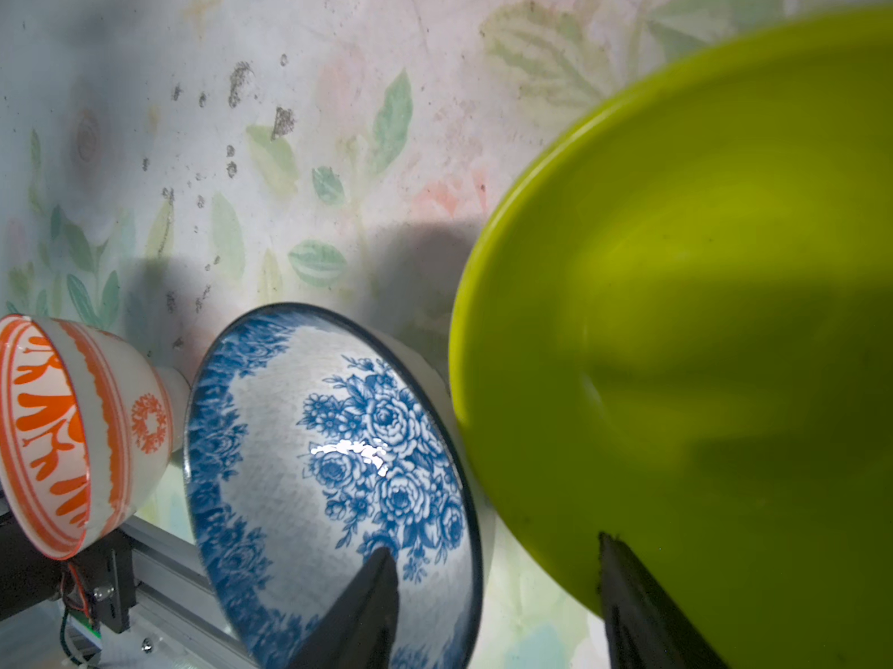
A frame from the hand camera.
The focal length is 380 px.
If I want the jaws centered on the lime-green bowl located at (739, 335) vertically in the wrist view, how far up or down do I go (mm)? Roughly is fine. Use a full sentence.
Measured in the wrist cam image, the lime-green bowl located at (739, 335)'s vertical distance from the end effector's aim line is 42 mm up.
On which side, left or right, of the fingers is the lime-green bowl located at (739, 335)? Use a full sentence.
In the photo, the lime-green bowl located at (739, 335) is found to the right of the gripper.
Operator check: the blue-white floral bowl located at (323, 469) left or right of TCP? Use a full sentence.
From the hand's current position, the blue-white floral bowl located at (323, 469) is to the left.
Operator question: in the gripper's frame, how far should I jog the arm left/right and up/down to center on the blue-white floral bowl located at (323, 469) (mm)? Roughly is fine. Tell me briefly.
Go 71 mm left and 29 mm down.
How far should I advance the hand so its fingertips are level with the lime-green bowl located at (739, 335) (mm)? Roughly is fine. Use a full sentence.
Moving straight along its axis, the tool tip reaches the level of the lime-green bowl located at (739, 335) after 33 mm.
